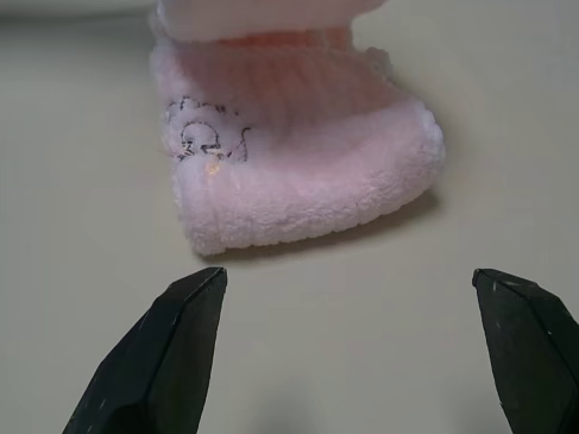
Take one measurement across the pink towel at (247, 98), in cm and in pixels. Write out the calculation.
True size ≈ 12.1 cm
Endpoints: (167, 109), (389, 80)
Apparent size = √((389 − 167)² + (109 − 80)²) = 224 px
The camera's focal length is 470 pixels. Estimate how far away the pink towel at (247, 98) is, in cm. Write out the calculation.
Depth = focal length × true size ÷ apparent size = 470 × 12.1 ÷ 224 = 25.4 cm
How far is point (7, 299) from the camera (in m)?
0.192
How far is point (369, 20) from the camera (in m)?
0.374
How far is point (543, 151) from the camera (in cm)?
29.5
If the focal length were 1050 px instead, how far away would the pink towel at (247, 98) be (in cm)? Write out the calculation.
Depth = focal length × true size ÷ apparent size = 1050 × 12.1 ÷ 224 = 56.7 cm
